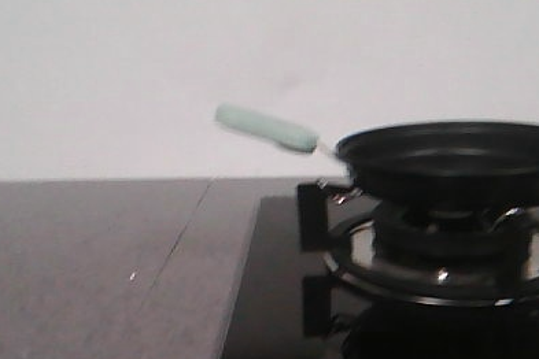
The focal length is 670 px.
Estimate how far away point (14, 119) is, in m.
0.713
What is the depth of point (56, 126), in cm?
71.6
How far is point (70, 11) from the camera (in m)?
0.668
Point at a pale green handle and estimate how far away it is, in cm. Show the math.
Position in the image: (239, 118)
Opposite edges: (217, 111), (317, 144)
Apparent size = √((317 − 217)² + (144 − 111)²) = 105 px
Physical size ≈ 6.4 cm
Depth = focal length × physical size / apparent size = 670 × 6.4 / 105 = 40.8 cm
